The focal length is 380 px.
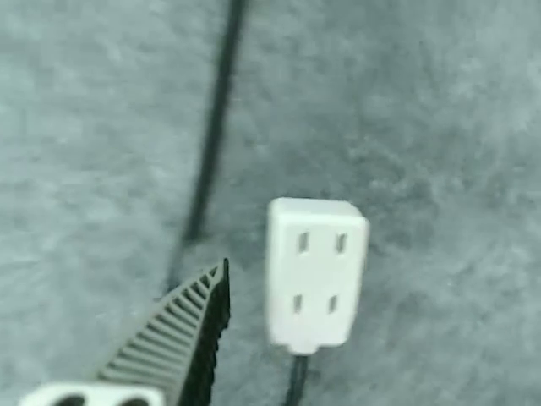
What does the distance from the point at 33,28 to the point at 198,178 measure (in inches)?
2.25

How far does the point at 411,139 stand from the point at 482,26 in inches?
1.29

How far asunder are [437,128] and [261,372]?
4.27 inches

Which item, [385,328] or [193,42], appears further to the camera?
[385,328]

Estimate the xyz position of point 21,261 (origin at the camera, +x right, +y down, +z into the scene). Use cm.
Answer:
(-8.0, 2.0, 12.9)

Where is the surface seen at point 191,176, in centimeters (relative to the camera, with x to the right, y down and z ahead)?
(-2.2, -0.7, 11.7)

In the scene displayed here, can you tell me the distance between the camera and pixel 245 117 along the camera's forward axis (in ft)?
0.358

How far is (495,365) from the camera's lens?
0.150 m

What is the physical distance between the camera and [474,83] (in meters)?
0.105

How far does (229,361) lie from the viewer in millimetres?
147

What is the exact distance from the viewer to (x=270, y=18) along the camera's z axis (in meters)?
0.098

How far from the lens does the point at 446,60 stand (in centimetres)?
10.3

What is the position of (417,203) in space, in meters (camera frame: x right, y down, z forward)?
(0.048, 0.001, 0.121)

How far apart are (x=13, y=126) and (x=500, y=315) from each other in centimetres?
17.2

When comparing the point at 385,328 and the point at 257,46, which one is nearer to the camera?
the point at 257,46

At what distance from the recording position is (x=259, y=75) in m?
0.104

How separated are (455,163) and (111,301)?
0.399 feet

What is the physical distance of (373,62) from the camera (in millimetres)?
103

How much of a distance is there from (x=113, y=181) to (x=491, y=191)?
0.116 metres

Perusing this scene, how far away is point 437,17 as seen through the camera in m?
0.098
